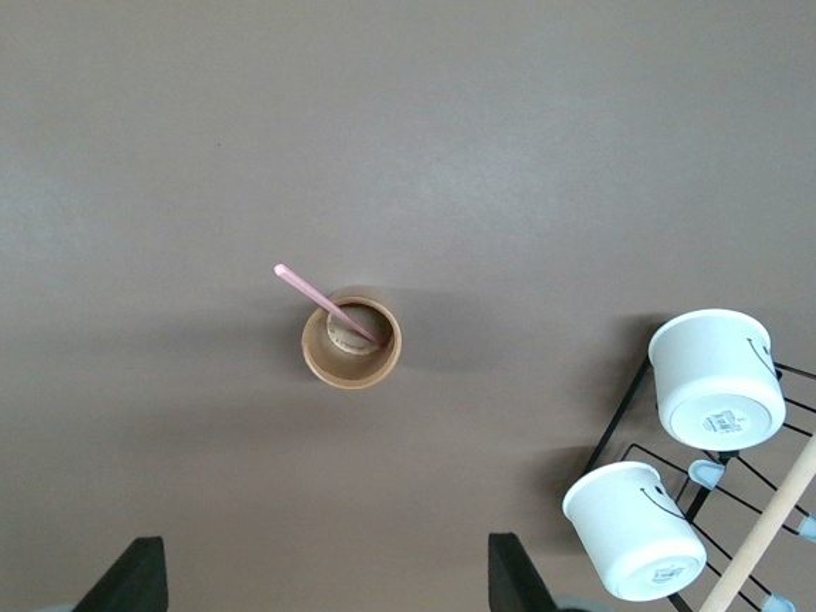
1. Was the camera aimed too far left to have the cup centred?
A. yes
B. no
A
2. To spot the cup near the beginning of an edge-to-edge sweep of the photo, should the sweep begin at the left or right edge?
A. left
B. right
B
